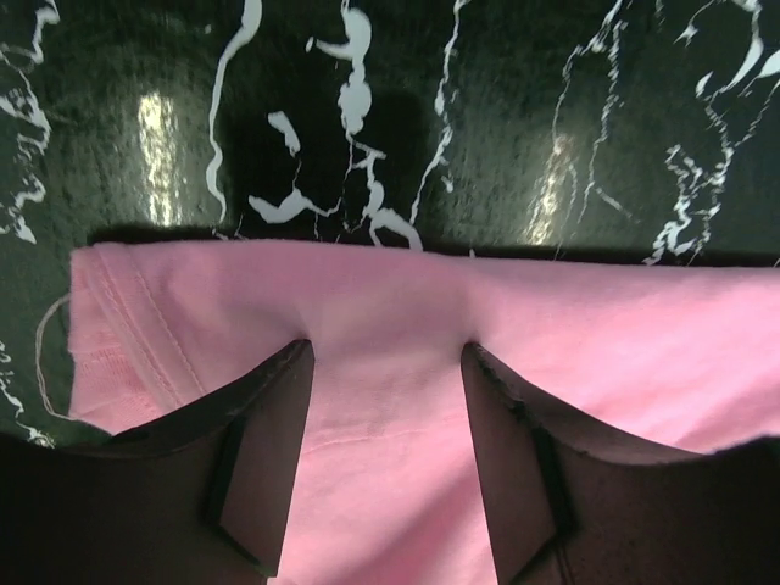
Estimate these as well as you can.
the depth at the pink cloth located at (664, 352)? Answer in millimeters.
About 170 millimetres
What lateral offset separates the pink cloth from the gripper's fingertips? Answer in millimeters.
Right by 100 millimetres
